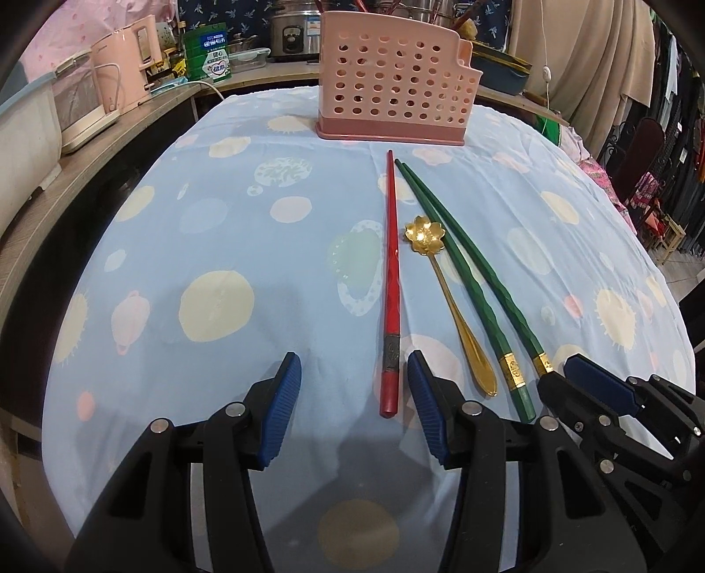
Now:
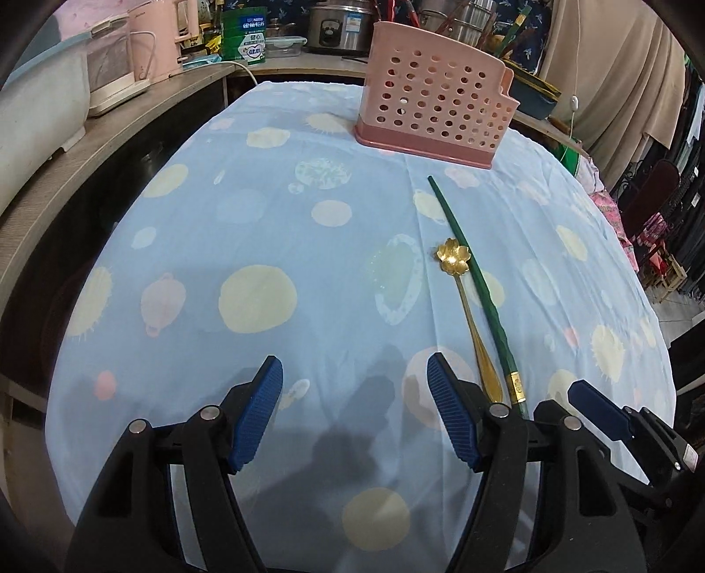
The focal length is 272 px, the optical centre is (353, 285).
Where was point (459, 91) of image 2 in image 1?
[415, 68]
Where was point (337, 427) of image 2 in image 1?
[303, 430]
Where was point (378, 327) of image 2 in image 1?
[342, 320]
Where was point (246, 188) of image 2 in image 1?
[207, 198]
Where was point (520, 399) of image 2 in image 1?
[519, 384]
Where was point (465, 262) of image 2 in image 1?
[439, 240]
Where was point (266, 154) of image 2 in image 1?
[227, 162]
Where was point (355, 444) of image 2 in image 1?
[324, 451]
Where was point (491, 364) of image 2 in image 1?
[480, 347]
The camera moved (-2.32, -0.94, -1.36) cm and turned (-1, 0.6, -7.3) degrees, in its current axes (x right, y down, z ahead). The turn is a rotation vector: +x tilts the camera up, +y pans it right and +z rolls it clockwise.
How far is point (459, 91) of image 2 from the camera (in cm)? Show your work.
In image 1: (415, 68)
Lens distortion: too large to triangulate
Depth ≈ 21.8 cm
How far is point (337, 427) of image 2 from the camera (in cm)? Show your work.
In image 1: (303, 430)
Lens distortion: too large to triangulate
Depth ≈ 11.9 cm
